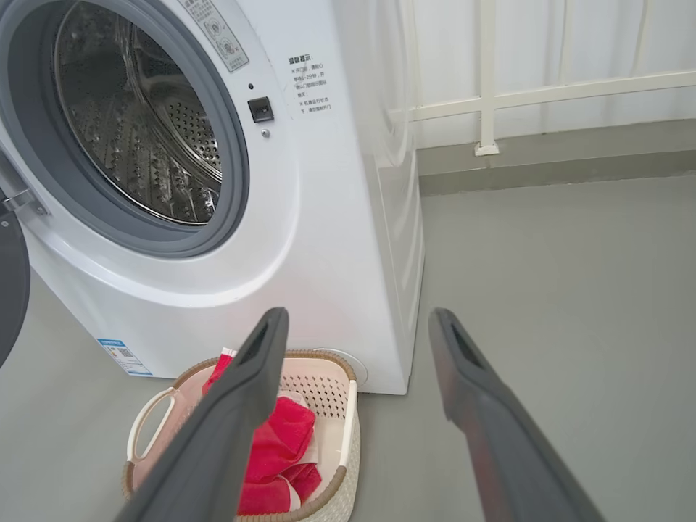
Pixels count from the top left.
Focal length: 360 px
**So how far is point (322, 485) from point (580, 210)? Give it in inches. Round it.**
39

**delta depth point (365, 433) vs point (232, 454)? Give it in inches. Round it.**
20

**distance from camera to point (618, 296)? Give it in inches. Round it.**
28

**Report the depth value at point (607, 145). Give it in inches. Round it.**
45

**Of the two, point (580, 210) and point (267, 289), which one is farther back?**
point (580, 210)

